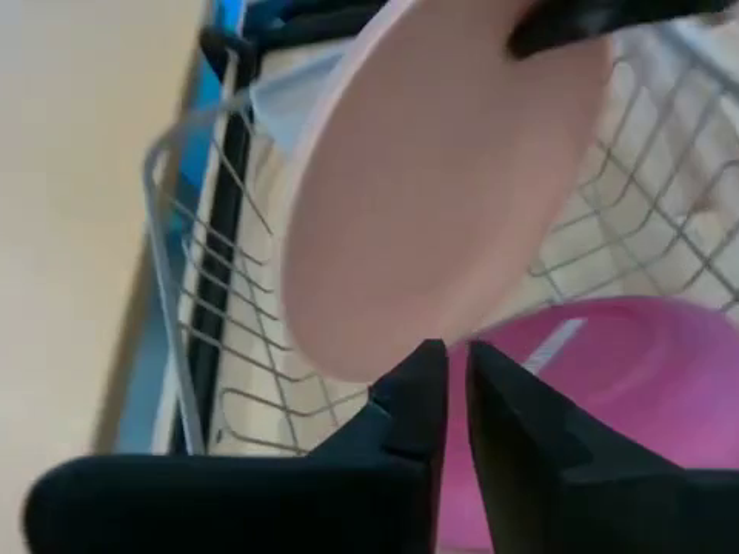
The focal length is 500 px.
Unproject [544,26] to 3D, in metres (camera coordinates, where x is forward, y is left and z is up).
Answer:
(0.196, -0.070, 0.100)

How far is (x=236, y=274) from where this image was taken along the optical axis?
0.440 metres

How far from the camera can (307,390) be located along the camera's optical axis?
0.372 metres

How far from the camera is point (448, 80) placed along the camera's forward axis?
18.5 centimetres

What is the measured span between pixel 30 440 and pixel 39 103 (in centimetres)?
45.8

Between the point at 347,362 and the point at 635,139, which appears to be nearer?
the point at 347,362

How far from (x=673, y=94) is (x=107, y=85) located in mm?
641

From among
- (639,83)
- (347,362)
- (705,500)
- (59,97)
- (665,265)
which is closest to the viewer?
(705,500)

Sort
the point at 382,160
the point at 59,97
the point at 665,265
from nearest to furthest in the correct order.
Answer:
1. the point at 382,160
2. the point at 665,265
3. the point at 59,97

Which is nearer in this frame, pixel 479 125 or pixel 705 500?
pixel 705 500

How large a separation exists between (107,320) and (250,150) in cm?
21.4

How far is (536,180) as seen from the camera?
261 mm

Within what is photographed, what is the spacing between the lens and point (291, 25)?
1.954 ft

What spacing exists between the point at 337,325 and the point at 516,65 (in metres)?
0.134

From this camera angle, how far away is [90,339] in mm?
441

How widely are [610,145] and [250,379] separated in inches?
13.93

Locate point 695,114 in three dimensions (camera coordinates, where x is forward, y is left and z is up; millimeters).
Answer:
(410, -279, 139)

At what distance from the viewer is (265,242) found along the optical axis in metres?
0.453

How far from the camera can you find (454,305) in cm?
25.9

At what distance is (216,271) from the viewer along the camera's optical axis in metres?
0.445

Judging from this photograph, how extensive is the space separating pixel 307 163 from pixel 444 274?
122 mm

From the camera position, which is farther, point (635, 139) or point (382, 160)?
point (635, 139)

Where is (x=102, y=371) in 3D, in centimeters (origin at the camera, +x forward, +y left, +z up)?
(42.2, 22.1, -7.9)
